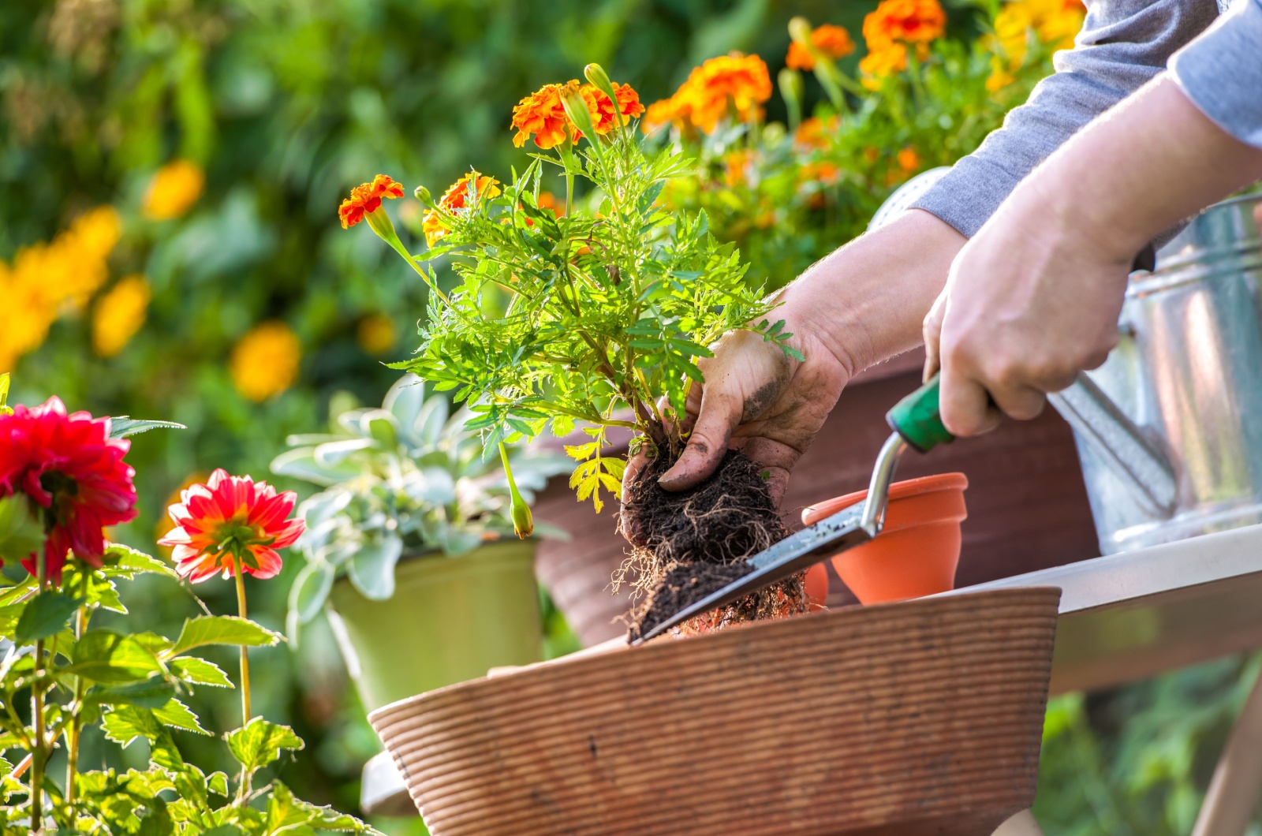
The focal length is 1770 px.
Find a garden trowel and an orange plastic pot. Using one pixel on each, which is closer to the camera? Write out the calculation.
Garden trowel: at (841, 524), depth ≈ 96.4 cm
Orange plastic pot: at (904, 541), depth ≈ 113.4 cm
Depths: 96.4 < 113.4
Closer to the camera: garden trowel
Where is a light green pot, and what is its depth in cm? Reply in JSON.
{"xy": [441, 623], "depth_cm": 159.7}
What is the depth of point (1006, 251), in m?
0.937
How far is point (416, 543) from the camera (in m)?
1.646
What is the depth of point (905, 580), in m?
1.142
